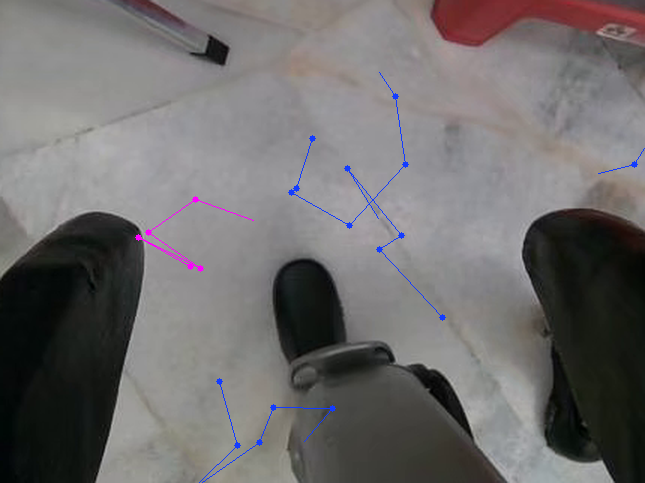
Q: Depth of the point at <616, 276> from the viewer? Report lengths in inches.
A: 3.2
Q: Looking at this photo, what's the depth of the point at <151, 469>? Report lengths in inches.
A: 25.7
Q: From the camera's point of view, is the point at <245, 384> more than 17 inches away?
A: yes
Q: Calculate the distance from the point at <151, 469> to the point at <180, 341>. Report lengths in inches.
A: 5.4
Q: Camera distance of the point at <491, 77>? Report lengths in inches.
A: 26.0
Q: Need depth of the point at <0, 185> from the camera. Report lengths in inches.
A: 24.6
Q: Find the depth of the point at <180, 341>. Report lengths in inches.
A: 25.5
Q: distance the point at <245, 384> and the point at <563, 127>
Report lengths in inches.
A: 17.4
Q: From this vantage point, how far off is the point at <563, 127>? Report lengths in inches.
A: 26.4
